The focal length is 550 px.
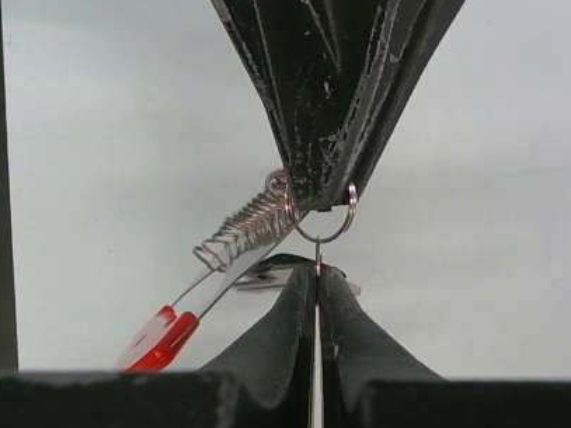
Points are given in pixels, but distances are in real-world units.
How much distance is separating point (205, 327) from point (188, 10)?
252 millimetres

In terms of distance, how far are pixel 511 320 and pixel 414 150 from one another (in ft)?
0.57

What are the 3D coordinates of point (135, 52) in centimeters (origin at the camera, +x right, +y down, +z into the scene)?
(-11.3, -12.2, 42.2)

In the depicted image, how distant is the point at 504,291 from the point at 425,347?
0.10 m

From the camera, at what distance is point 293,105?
131 millimetres

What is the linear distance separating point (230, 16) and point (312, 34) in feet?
0.07

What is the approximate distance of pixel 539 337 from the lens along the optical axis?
1.569 ft

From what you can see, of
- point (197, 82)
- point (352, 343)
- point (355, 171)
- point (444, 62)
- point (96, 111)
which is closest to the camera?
point (352, 343)

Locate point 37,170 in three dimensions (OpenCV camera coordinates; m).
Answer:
(-0.165, -0.029, 0.376)

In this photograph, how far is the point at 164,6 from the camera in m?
0.44

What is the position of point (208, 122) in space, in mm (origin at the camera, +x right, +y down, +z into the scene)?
(-59, -70, 427)

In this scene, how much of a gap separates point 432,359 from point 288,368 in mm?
387

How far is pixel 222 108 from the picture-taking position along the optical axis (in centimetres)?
43.4

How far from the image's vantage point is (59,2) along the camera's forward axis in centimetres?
41.4

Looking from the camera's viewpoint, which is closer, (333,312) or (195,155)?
(333,312)

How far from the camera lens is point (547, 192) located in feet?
1.74

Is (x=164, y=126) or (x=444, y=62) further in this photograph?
(x=444, y=62)

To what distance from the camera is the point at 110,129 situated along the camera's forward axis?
1.312 ft

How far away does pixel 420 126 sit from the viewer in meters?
0.50

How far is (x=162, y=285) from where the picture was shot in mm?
381

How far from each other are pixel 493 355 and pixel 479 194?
0.480ft

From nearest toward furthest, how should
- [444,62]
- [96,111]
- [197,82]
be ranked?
[96,111], [197,82], [444,62]
